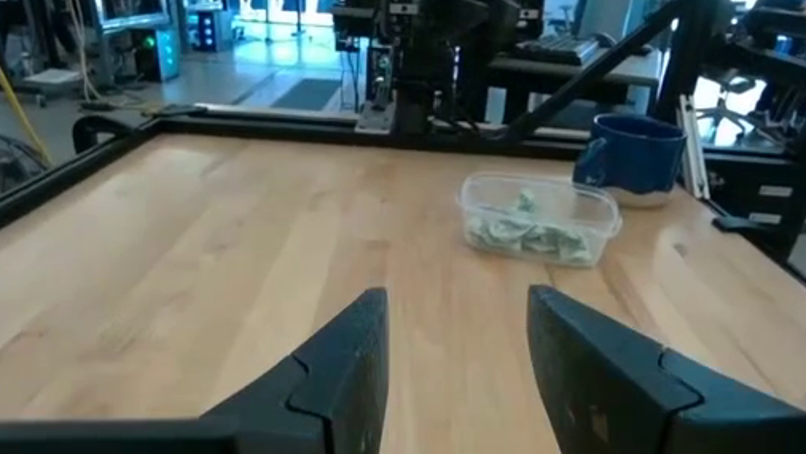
Can you see the container? (yes/no) Yes.
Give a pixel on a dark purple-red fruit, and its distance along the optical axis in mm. I can't see the dark purple-red fruit here.
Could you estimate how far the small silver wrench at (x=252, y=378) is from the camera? I don't see any small silver wrench in this image.
